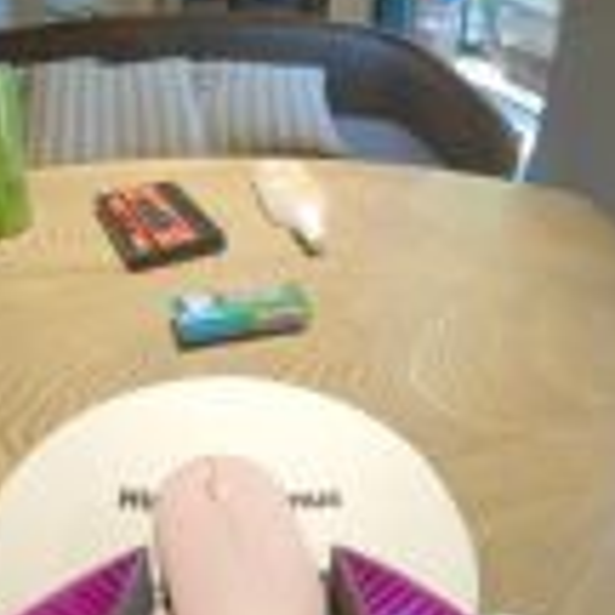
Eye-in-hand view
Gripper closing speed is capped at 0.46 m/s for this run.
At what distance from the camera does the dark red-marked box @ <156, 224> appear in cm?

37.9 cm

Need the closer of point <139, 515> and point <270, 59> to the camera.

Point <139, 515>

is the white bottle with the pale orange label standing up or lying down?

It's lying on its side on the table.

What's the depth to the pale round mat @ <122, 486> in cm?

21.0 cm

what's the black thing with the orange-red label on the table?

a cassette tape, or a case made to look like one

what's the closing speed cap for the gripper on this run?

The gripper closing speed is capped at 0.46 m/s.

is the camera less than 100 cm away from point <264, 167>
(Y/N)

Y

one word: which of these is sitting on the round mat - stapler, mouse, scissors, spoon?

Mouse

